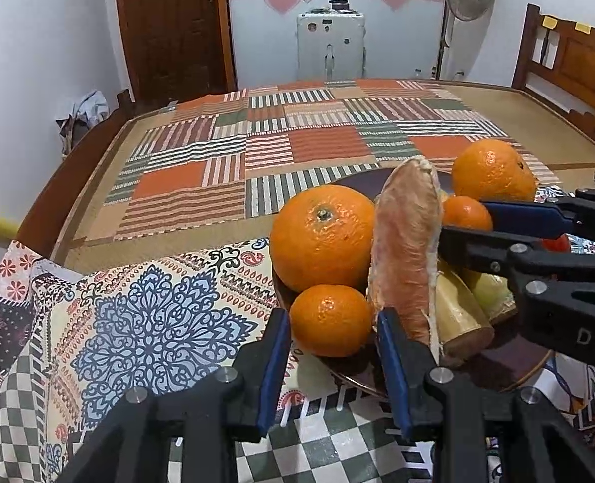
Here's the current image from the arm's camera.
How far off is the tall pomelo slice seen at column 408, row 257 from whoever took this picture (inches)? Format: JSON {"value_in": 4.5}
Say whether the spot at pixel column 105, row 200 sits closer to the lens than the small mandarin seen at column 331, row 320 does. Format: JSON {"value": false}
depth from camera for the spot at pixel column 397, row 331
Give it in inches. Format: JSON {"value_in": 3.9}
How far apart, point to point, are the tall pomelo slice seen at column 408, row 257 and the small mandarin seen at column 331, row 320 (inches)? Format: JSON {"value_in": 1.6}
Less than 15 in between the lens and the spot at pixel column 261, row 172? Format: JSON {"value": false}
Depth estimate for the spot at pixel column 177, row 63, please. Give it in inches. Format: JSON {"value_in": 81.2}
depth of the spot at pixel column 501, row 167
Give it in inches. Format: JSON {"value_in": 6.2}
